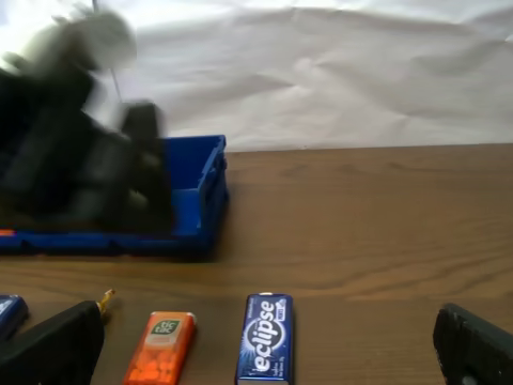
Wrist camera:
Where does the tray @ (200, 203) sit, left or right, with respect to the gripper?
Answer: Pretty sure it's left.
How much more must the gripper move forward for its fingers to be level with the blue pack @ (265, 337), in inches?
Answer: I'd say 4.2 inches.
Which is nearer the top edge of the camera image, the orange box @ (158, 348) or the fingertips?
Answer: The fingertips are nearer the top of the camera image than the orange box @ (158, 348).
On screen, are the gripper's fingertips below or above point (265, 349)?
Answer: In the shot, the gripper's fingertips are above point (265, 349).
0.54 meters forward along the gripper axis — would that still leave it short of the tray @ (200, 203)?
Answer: No
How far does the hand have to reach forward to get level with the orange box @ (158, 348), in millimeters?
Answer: Roughly 103 millimeters ahead of the tips.
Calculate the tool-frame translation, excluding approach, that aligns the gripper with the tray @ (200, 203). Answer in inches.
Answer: The in-plane displacement from the gripper axis to the tray @ (200, 203) amounts to 3.0 inches to the left and 3.9 inches down.
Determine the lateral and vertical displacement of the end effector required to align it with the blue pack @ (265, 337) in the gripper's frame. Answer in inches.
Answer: The in-plane displacement from the gripper axis to the blue pack @ (265, 337) amounts to 0.3 inches to the left and 5.6 inches down.
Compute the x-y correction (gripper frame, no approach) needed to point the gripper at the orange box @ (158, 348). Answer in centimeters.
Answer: Move 8.8 centimeters to the left and 15.3 centimeters down.
